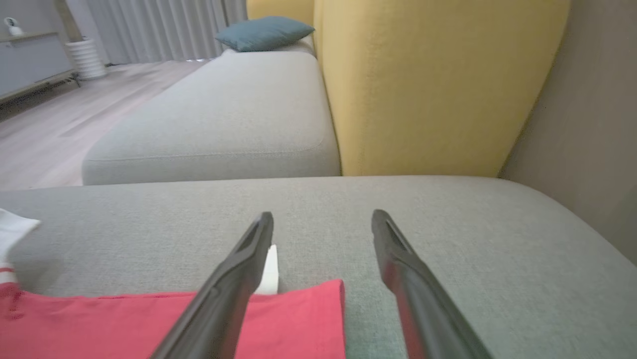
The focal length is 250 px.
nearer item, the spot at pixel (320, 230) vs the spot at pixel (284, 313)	The spot at pixel (284, 313)
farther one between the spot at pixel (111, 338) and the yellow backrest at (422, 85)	The yellow backrest at (422, 85)
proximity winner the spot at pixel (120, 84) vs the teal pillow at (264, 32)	The teal pillow at (264, 32)
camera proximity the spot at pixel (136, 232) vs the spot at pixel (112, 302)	The spot at pixel (112, 302)
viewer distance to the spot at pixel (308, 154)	51 centimetres
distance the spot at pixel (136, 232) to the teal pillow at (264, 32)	146 centimetres
